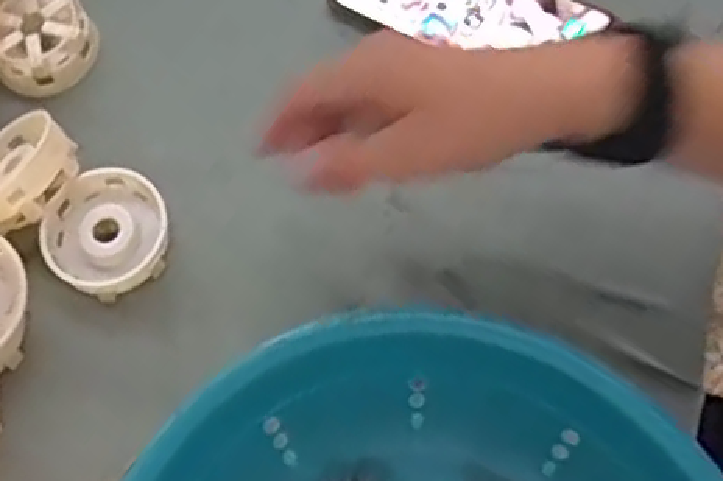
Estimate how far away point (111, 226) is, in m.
0.496
